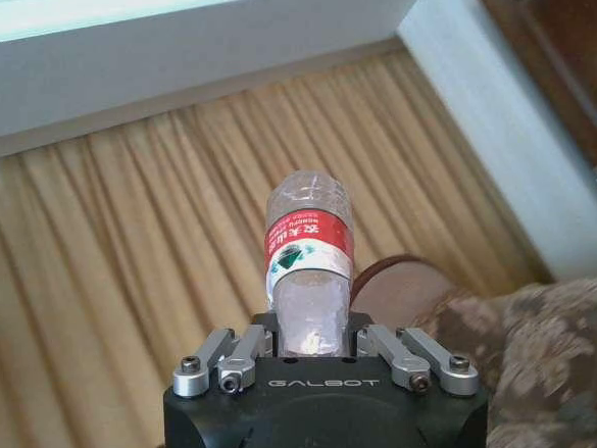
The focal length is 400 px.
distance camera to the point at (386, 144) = 270.8cm
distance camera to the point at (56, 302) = 178.7cm
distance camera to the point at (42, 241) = 184.9cm
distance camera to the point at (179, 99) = 220.4cm
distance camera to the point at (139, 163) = 211.7cm
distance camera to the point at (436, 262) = 251.1cm
